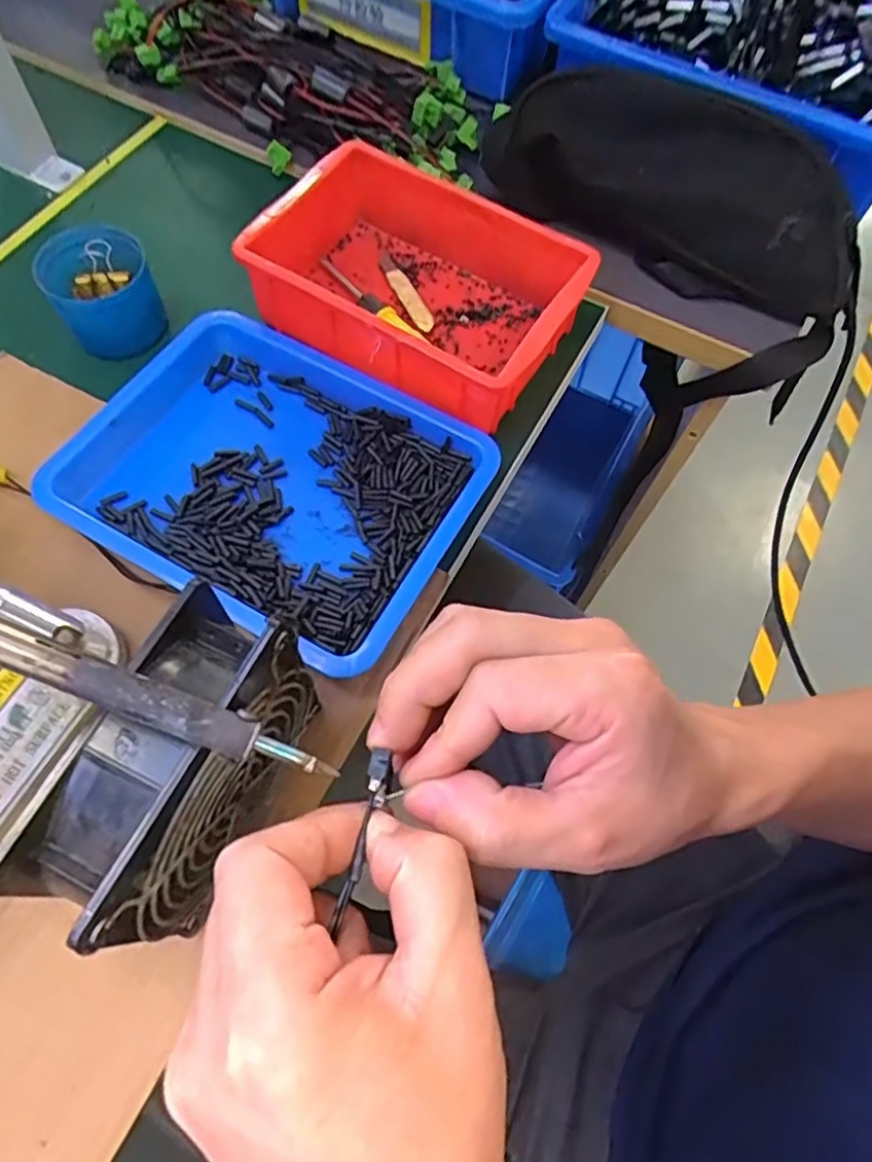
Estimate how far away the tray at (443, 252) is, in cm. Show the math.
Opposite edges: (266, 208), (554, 352)
Physical size ≈ 21.2 cm
Size in the image = √((554 - 266)² + (352 - 208)²) = 322 px
Focal length ≈ 670 px
Distance = focal length · physical size / size in the image = 670 · 21.2 / 322 = 44.1 cm
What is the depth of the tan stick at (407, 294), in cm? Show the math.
Opposite edges: (382, 255), (430, 332)
Physical size ≈ 6.4 cm
Size in the image = √((430 - 382)² + (332 - 255)²) = 91 px
Distance = focal length · physical size / size in the image = 670 · 6.4 / 91 = 47.1 cm
